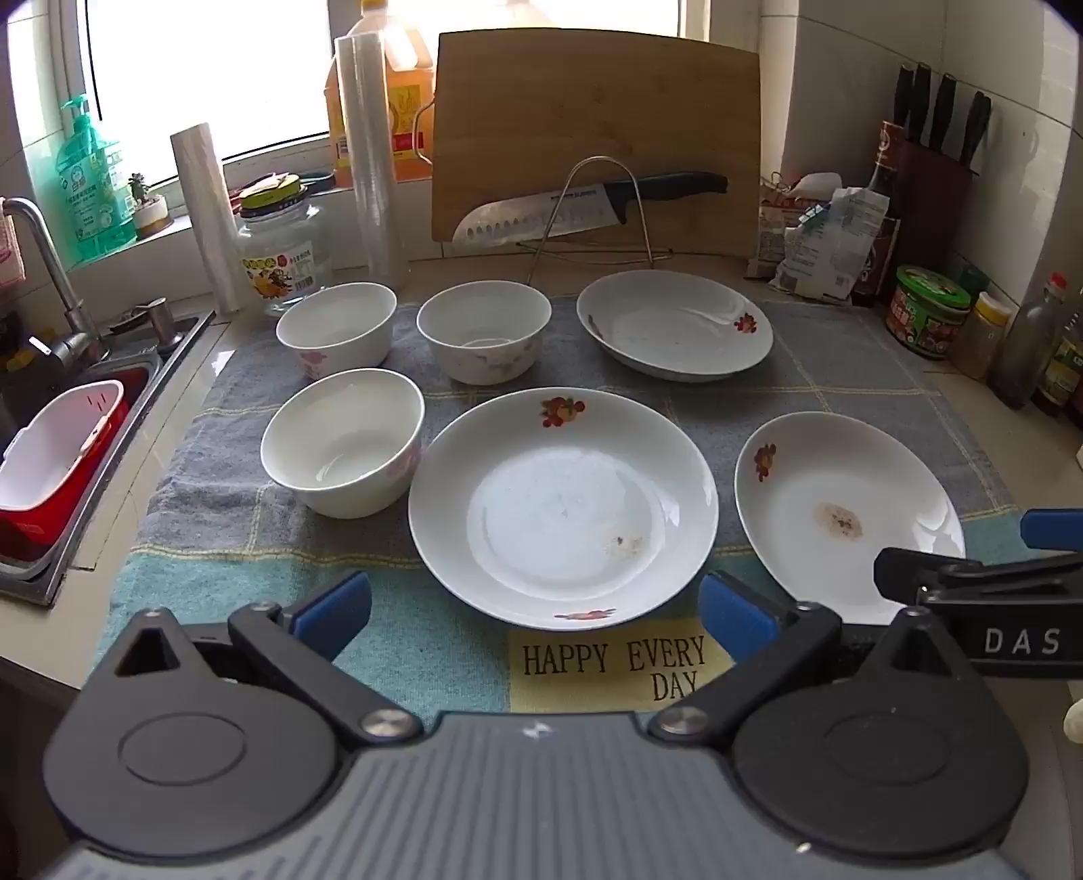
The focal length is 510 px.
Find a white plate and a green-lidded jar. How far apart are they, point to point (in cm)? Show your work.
White plate: pixel (562, 508), depth ~ 31.7 cm
Green-lidded jar: pixel (931, 306), depth ~ 42.0 cm
Gap across the image ~ 47.2 cm
Depth gap = 42.0 - 31.7 = 10.3 cm
Distance = sqrt(gap across the image**2 + depth gap**2) = sqrt(47.2**2 + 10.3**2) = 48.3 cm
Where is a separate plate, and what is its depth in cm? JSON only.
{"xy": [671, 325], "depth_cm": 46.7}
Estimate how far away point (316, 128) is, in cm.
58.1
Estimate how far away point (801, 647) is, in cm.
7.3
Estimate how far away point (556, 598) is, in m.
0.270
